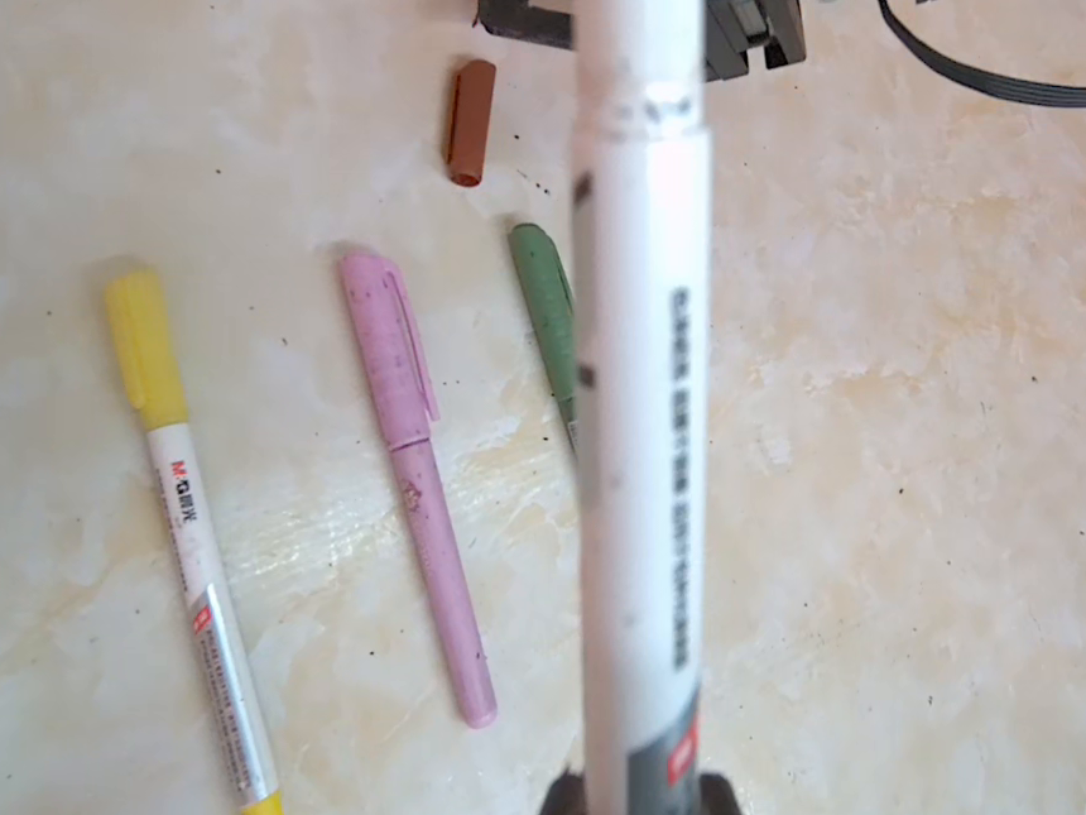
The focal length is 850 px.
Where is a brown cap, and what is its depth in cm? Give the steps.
Location: (472, 121)
Edge pixels: (459, 185), (476, 58)
Size in pixels = sqrt((476 - 459)**2 + (185 - 58)**2) = 128 px
Physical size ~ 4.6 cm
Depth = focal length * physical size / size in pixels = 850 * 4.6 / 128 = 30.5 cm
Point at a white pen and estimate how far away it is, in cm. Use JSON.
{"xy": [643, 374], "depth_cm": 6.1}
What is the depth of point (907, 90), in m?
0.433
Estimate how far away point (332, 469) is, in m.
0.251
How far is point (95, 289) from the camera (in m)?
0.231
